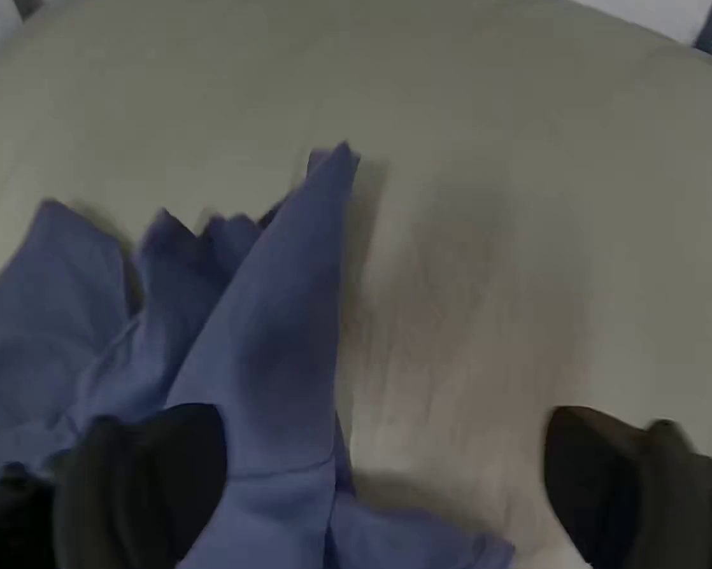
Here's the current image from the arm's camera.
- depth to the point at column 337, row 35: 289 mm
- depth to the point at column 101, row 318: 184 mm
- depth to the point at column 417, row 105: 236 mm
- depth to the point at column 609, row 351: 156 mm
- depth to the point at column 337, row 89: 249 mm
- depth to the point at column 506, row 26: 290 mm
